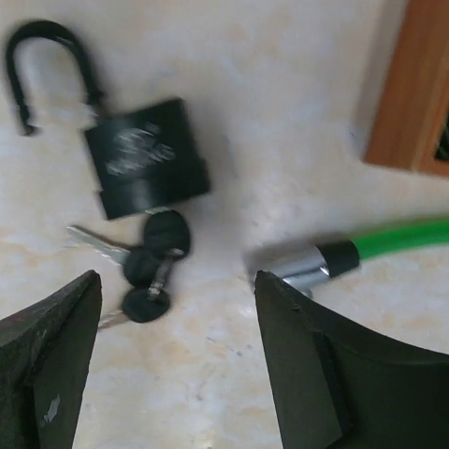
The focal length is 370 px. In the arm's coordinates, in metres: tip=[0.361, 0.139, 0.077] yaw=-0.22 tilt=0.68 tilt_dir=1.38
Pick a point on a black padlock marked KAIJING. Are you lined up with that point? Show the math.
Black padlock marked KAIJING: at (149, 166)
Going straight down, the gripper lands at: (184, 246)
Error right in the image ≈ -0.016 m
Error up in the image ≈ 0.044 m
Image right, in the arm's axes = (cos(yaw), sin(yaw)) = (cos(-0.22), sin(-0.22)) = (0.976, -0.218)
Image up, in the arm's axes = (-sin(yaw), cos(yaw)) = (0.218, 0.976)
Move = error right * image right + error up * image up = -0.016 * (0.976, -0.218) + 0.044 * (0.218, 0.976) = (-0.006, 0.046) m
Target = tip + move = (0.361, 0.139) + (-0.006, 0.046) = (0.355, 0.185) m
Length of the move = sqrt((-0.006)^2 + 0.046^2) = 0.046 m
Lined up (within 0.02 m)? 0.046 >= 0.02, so no
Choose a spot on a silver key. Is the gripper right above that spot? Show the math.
Silver key: at (116, 253)
Going straight down, the gripper lands at: (184, 246)
Error right in the image ≈ -0.039 m
Error up in the image ≈ -0.007 m
Image right, in the arm's axes = (cos(yaw), sin(yaw)) = (cos(-0.22), sin(-0.22)) = (0.976, -0.218)
Image up, in the arm's axes = (-sin(yaw), cos(yaw)) = (0.218, 0.976)
Move = error right * image right + error up * image up = -0.039 * (0.976, -0.218) + (-0.007) * (0.218, 0.976) = (-0.040, 0.002) m
Target = tip + move = (0.361, 0.139) + (-0.040, 0.002) = (0.321, 0.141) m
Length of the move = sqrt((-0.040)^2 + 0.002^2) = 0.040 m
Lined up (within 0.02 m)? 0.040 >= 0.02, so no
